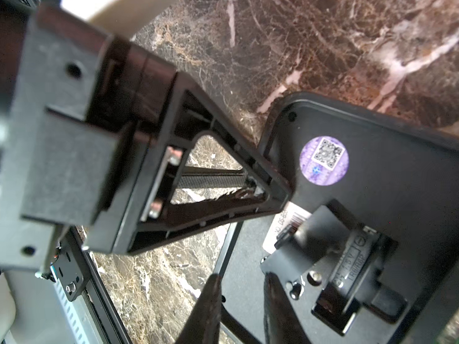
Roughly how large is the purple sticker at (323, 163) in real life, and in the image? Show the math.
Real size ~ 2.3 cm
Endpoints: (323, 136), (323, 185)
Size in pixels = 185 - 136 = 49 px
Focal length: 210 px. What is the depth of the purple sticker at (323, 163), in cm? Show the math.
Distance from the camera = focal length * real size / size in pixels = 210 * 2.3 / 49 = 9.9 cm
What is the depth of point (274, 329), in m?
0.066
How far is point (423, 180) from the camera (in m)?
0.087
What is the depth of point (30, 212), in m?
0.051
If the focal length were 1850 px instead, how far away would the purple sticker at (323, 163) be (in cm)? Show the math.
Distance from the camera = focal length * real size / size in pixels = 1850 * 2.3 / 49 = 86.8 cm
